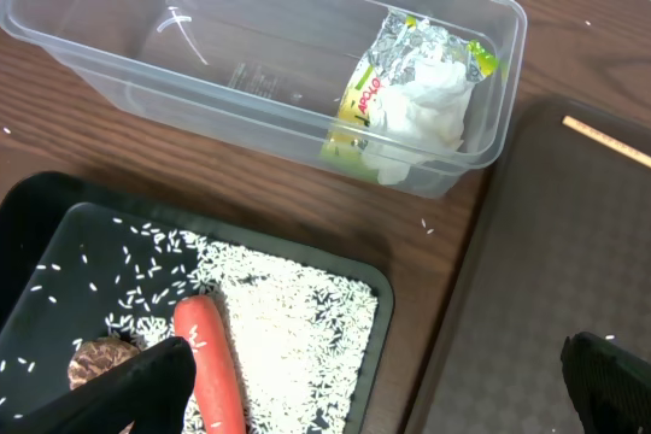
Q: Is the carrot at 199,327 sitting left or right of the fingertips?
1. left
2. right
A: 1. left
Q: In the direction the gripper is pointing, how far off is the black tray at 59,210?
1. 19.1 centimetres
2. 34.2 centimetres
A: 1. 19.1 centimetres
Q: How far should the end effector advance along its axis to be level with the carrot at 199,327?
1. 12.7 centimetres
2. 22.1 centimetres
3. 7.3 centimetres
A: 1. 12.7 centimetres
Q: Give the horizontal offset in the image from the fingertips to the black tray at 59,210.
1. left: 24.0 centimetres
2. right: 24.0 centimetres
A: 1. left: 24.0 centimetres
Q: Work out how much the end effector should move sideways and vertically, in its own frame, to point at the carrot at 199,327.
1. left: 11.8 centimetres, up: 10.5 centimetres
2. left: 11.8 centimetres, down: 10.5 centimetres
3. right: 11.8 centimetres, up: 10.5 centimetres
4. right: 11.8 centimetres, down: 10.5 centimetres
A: 2. left: 11.8 centimetres, down: 10.5 centimetres
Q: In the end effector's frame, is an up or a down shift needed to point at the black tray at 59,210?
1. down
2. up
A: 1. down
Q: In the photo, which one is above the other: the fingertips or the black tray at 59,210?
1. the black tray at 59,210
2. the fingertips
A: 1. the black tray at 59,210
